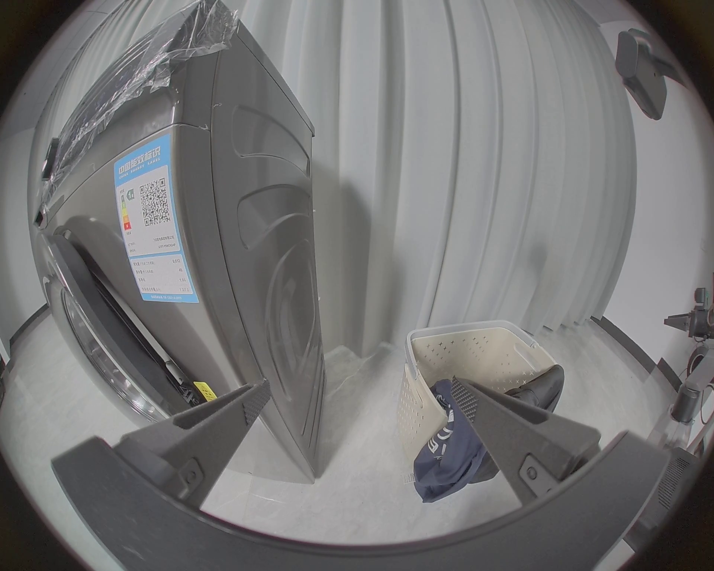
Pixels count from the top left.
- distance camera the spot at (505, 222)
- Roughly 64.1 centimeters from the viewpoint.
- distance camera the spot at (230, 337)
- Roughly 13.5 centimeters from the viewpoint.
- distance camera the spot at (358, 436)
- Roughly 52.1 centimeters from the viewpoint.
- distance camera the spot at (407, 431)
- Roughly 45.0 centimeters from the viewpoint.
